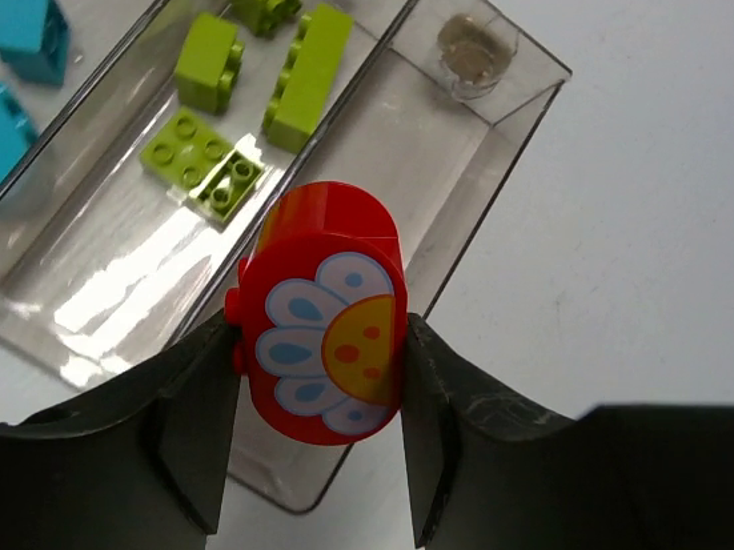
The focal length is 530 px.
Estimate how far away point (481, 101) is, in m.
0.287
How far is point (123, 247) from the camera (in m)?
0.245
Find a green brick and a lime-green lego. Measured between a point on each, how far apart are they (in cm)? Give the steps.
Green brick: pixel (211, 53), depth: about 23.1 cm
Lime-green lego: pixel (309, 72), depth: about 24.1 cm
Difference in the image plane: about 4.3 cm
Depth difference = 24.1 - 23.1 = 1.0 cm
Distance = sqrt(difference in the image plane^2 + depth difference^2) = sqrt(4.3^2 + 1.0^2) = 4.4 cm
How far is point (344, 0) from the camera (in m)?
0.281
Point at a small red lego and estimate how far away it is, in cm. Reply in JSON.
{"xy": [317, 305], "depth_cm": 11.9}
